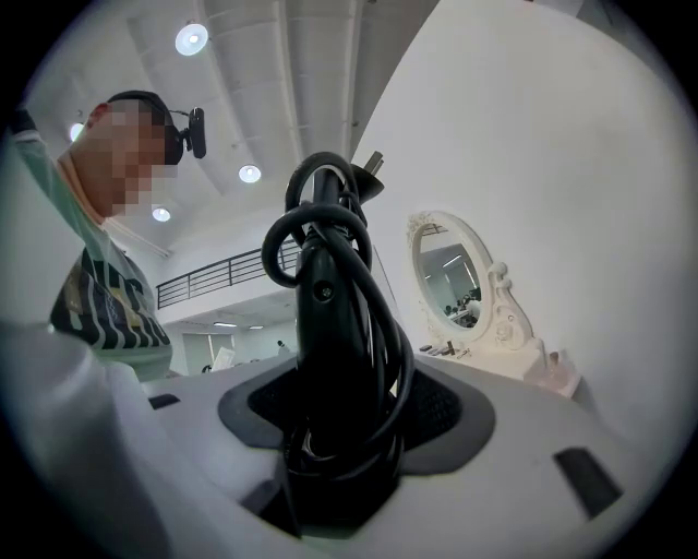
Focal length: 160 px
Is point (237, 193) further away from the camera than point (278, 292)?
Yes.
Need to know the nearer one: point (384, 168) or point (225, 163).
point (384, 168)
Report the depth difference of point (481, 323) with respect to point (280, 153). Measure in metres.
-3.57
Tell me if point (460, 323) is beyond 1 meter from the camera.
No.
